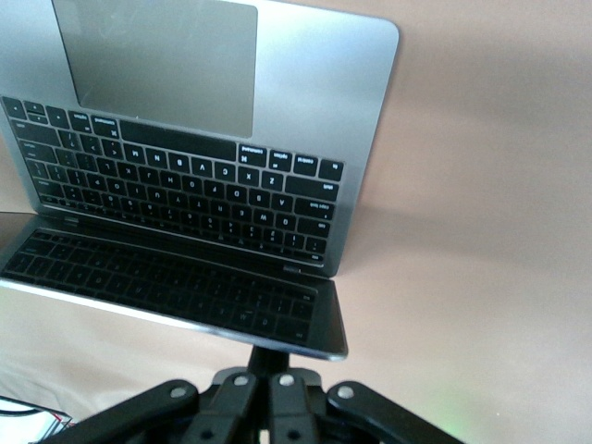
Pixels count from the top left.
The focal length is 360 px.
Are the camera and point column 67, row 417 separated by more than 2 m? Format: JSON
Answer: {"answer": false}
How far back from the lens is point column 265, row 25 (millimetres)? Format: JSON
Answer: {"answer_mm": 215}
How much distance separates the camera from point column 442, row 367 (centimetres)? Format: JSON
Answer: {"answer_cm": 39}
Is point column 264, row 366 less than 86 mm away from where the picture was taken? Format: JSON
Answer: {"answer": false}
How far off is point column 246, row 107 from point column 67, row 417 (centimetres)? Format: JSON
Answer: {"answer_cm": 72}
